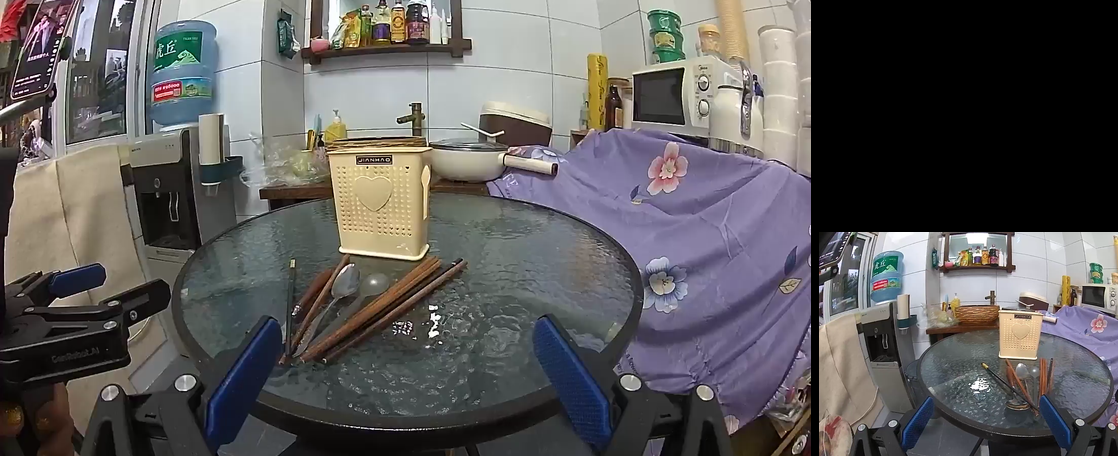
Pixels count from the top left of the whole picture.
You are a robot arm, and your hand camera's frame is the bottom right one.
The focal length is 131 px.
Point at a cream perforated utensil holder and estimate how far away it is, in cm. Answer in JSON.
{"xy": [1020, 336], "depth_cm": 40.3}
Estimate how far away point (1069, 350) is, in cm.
52.9
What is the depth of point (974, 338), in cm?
66.5
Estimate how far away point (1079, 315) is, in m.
0.90
